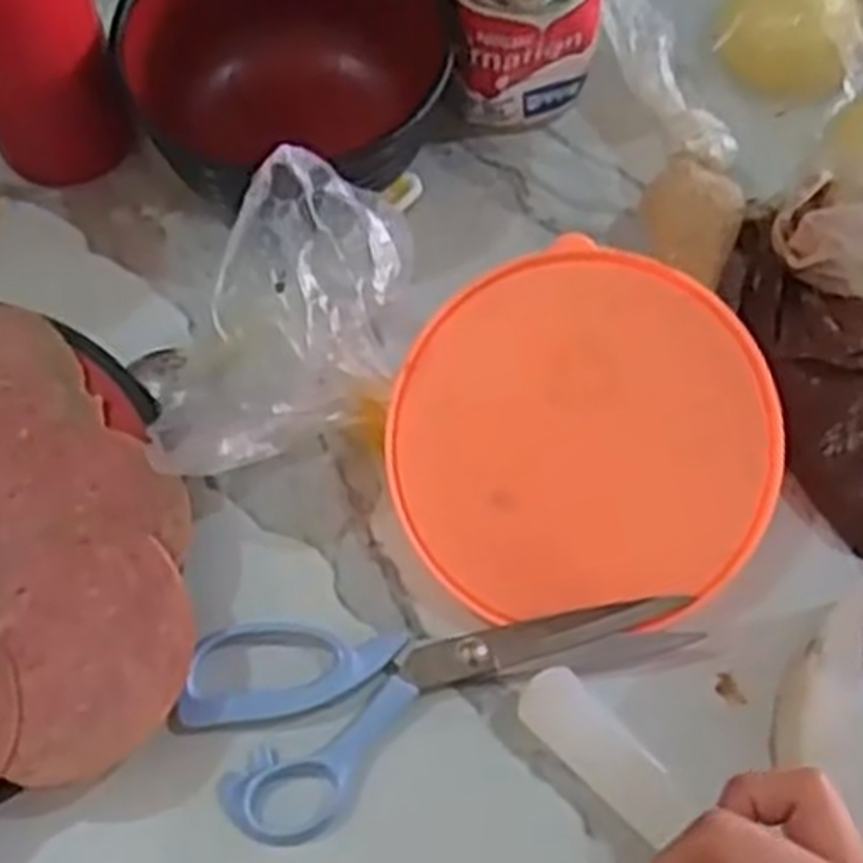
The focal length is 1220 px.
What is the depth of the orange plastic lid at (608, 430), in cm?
47.8
